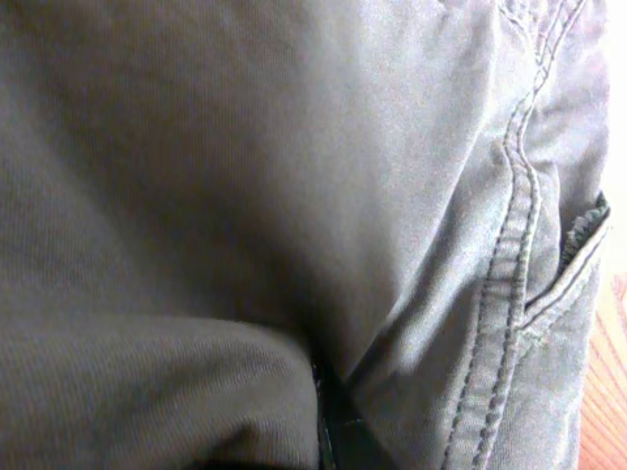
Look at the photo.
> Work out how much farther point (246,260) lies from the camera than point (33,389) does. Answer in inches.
1.4
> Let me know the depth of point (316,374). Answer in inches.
3.9
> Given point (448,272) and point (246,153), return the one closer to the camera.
point (246,153)
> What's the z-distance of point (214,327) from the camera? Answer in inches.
3.8
